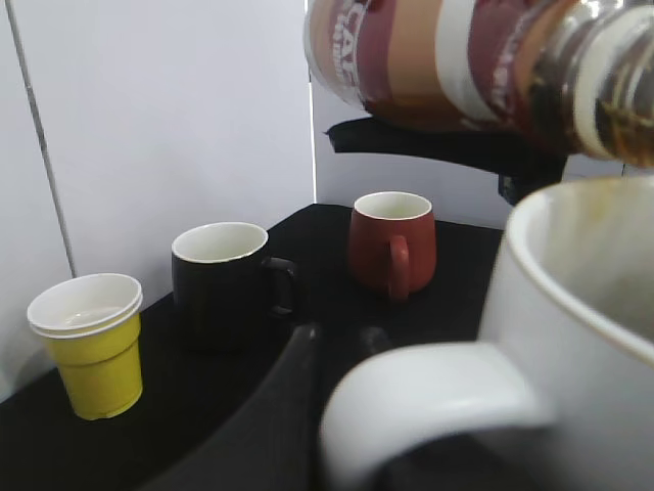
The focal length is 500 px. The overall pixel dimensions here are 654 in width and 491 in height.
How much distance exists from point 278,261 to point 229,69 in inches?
9.91

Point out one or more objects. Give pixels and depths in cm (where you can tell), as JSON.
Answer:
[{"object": "black mug", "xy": [220, 281], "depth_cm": 39.4}, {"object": "white insert", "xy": [86, 301], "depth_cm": 37.0}, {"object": "cup", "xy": [572, 308]}, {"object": "red mug", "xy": [393, 240], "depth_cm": 46.0}]

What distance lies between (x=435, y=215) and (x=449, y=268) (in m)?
0.148

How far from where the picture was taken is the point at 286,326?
0.442m

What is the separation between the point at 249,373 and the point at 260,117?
0.331m

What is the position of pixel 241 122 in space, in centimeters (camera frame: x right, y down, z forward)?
(-9.8, -12.3, 58.0)

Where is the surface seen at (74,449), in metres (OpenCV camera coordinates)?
(-0.163, 0.143, 0.328)

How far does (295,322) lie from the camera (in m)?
0.447

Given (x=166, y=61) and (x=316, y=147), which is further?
(x=316, y=147)

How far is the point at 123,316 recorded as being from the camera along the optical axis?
33.3cm

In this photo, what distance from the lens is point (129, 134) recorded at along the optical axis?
17.43 inches

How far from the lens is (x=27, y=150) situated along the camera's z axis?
36.5cm

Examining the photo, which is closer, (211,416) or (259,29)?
(211,416)

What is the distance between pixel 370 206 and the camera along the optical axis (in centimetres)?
51.8

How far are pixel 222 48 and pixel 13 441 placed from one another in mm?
398

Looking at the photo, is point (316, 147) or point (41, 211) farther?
point (316, 147)

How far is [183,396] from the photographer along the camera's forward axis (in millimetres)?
371

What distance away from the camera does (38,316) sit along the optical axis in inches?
13.14
